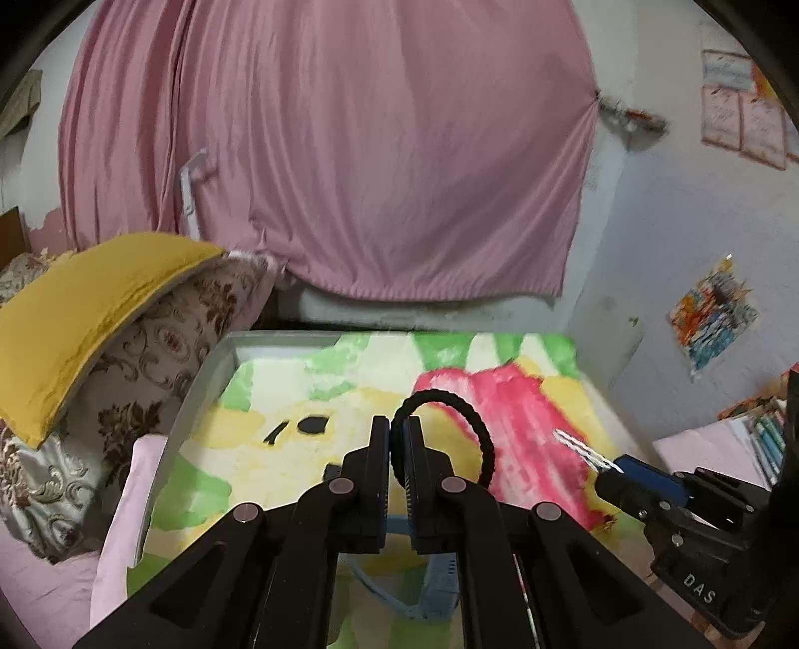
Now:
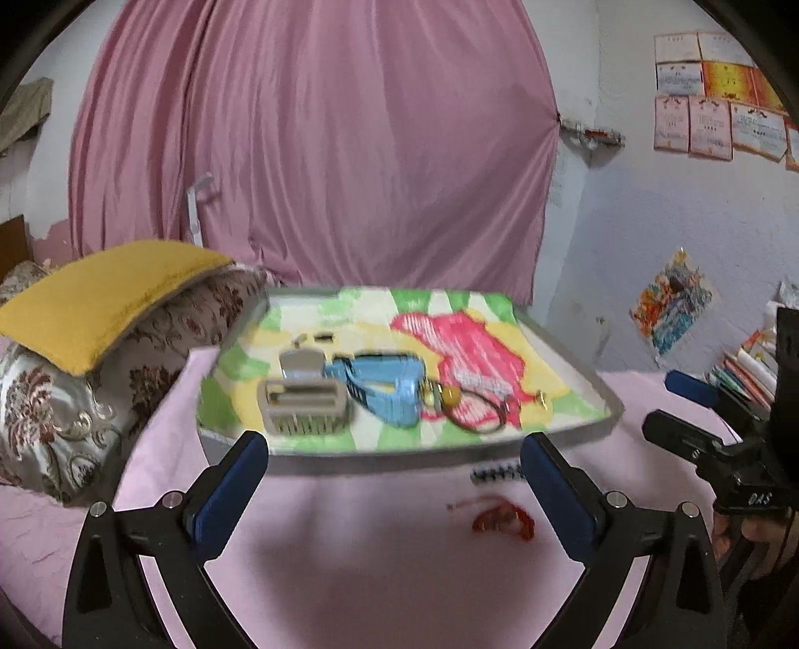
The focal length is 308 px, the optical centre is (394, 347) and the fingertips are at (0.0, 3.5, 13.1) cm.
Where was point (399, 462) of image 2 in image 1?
out of view
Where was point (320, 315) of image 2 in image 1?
[310, 376]
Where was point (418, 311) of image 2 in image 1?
[452, 366]
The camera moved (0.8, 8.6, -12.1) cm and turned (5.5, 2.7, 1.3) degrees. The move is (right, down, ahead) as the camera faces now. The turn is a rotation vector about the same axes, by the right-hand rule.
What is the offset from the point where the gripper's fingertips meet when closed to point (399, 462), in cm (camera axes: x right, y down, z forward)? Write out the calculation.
In image 1: out of view, so can't triangulate
Depth ~ 17.5 cm
Right of the camera ~ 0.3 cm
Down from the camera ~ 6.9 cm
Offset = (right, down, depth) - fingertips = (0.3, 6.9, 17.5) - (0.0, 3.5, 13.1) = (0.3, 3.4, 4.4) cm
Between the fingers? no
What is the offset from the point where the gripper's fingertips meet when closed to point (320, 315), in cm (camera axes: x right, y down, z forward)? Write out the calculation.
In image 1: (310, 376)
Lens distortion: small
With the camera's turn undone = (310, 376) rotated by (-5.5, -2.7, -1.3) degrees = (294, 409)
Disparity in y = 409 - 315 = 94 px
Pixels from centre = 409 - 347 = 62 px
Depth = (focal length * move down - pixels from centre * move ahead) / disparity = (308 * 8.6 - 62 * (-12.1)) / 94 = (2648.8 - (-750.2)) / 94 = 3399 / 94 = 36.2 cm
Right of the camera ~ -8.9 cm
Down from the camera ~ -3.9 cm
Offset = (right, down, depth) - fingertips = (-8.9, -3.9, 36.2) - (0.0, 3.5, 13.1) = (-8.9, -7.4, 23.1) cm
Between the fingers? no
